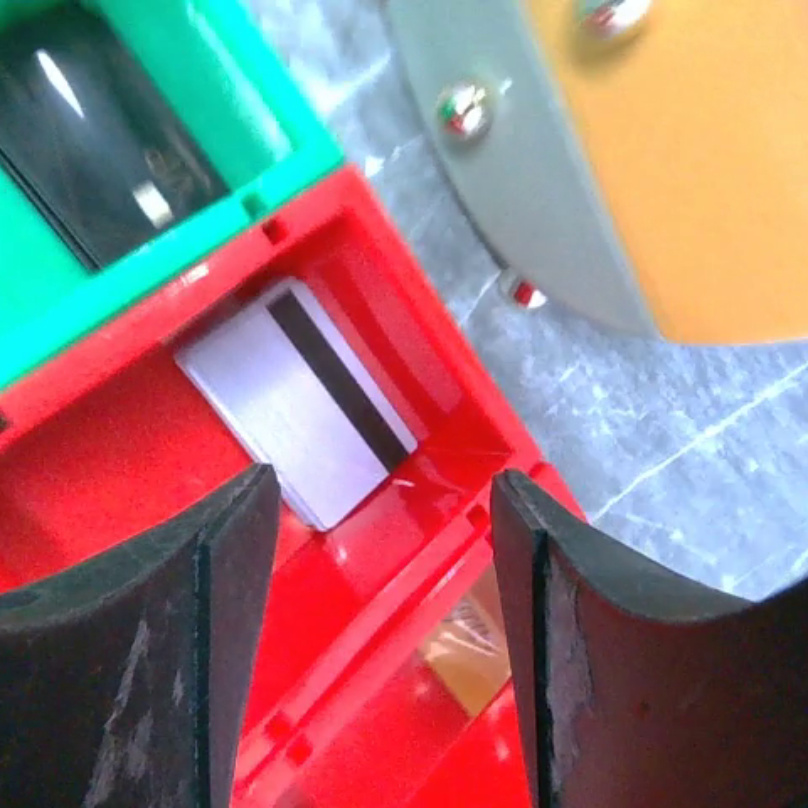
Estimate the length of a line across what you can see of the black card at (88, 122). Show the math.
Actual size ≈ 6.0 cm
Edges: (16, 181), (147, 75)
Size in pixels = √((147 - 16)² + (181 - 75)²) = 169 px
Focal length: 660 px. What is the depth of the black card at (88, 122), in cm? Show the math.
Depth = focal length · actual size / size in pixels = 660 · 6.0 / 169 = 23.4 cm
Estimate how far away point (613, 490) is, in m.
0.354
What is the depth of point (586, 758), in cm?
7.5
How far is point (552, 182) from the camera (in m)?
0.240
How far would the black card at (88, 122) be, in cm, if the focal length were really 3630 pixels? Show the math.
Depth = focal length · actual size / size in pixels = 3630 · 6.0 / 169 = 128.9 cm
